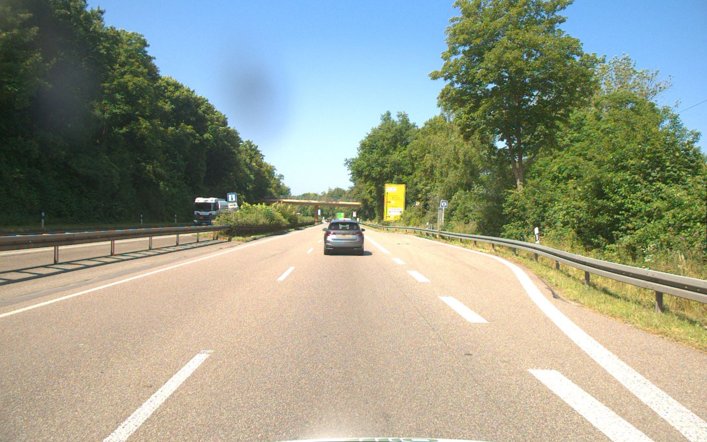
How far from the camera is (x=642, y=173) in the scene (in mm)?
14931

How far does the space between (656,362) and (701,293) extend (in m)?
2.45

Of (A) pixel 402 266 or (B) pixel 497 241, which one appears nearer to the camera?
(A) pixel 402 266

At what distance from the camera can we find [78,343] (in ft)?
23.6

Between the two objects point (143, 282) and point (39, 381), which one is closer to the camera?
point (39, 381)

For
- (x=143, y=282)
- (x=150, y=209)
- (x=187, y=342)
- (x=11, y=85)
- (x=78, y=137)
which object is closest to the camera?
(x=187, y=342)

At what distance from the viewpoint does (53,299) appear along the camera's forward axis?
10.9 metres

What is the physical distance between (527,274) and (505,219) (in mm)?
17537

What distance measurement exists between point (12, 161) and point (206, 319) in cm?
4327

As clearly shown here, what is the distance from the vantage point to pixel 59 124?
162 feet

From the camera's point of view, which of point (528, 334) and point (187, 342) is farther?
point (528, 334)

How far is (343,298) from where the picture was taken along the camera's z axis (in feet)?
38.0

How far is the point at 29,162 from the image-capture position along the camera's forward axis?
163ft

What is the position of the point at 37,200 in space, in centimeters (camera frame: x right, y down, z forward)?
(-2437, -120, 4501)

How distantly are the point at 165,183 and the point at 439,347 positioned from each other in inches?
2647

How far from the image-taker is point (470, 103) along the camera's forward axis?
29437 millimetres

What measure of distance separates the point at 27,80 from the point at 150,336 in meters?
29.7

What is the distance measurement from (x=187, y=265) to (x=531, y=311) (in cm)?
1221

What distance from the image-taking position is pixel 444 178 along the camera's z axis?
176ft

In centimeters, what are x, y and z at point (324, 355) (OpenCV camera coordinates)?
(-39, 150, 677)

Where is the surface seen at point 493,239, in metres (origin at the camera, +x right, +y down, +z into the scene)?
(6.65, 1.04, 29.50)

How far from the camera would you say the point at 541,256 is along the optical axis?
22.6m

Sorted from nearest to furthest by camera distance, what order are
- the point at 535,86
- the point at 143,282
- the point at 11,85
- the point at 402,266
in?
the point at 143,282 < the point at 402,266 < the point at 535,86 < the point at 11,85
